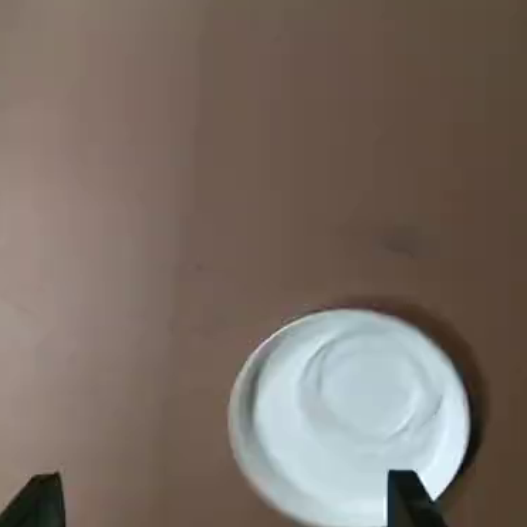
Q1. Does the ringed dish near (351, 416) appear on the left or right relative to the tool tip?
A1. Right.

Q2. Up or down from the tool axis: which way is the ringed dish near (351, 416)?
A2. Down.

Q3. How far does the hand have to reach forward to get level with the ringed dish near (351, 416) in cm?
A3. Roughly 28.4 centimetres.

